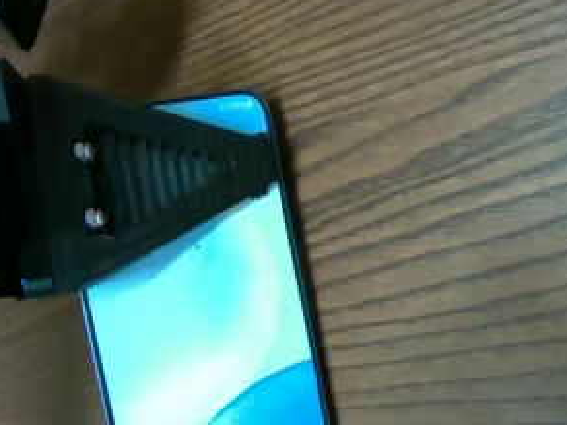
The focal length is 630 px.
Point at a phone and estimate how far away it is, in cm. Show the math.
Position in the image: (200, 323)
Edge pixels: (103, 393), (320, 349)
Size in the image = sqrt((320 - 103)^2 + (393 - 349)^2) = 221 px
Real size ≈ 8.1 cm
Depth = focal length * real size / size in the image = 630 * 8.1 / 221 = 23.1 cm
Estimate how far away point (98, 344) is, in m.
0.229
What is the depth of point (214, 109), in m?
0.228
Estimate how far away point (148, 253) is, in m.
0.208
